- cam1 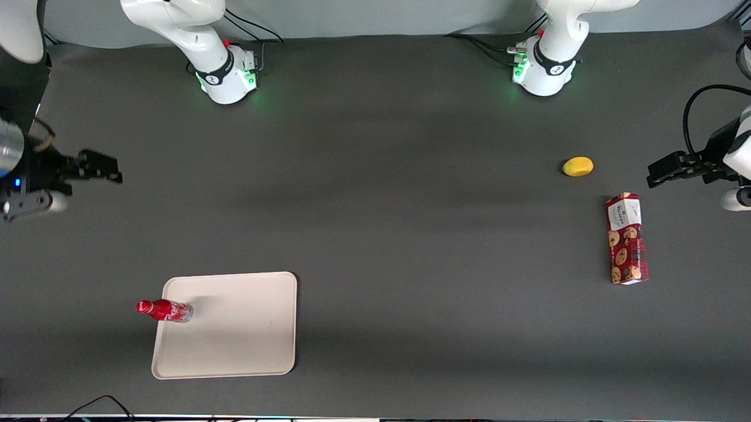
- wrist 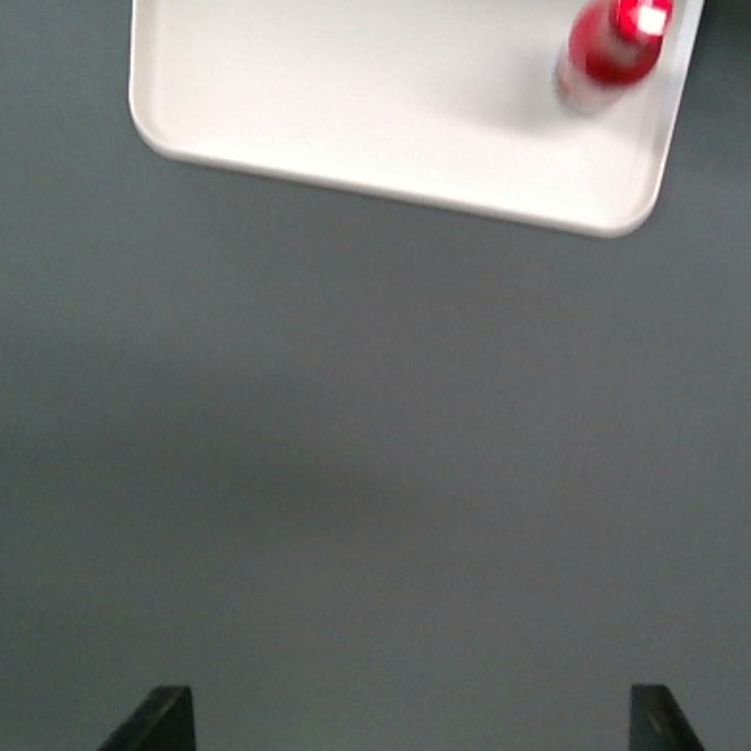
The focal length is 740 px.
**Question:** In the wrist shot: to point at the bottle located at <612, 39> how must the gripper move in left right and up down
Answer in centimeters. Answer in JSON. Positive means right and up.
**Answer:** {"right_cm": 9.2, "up_cm": 23.2}

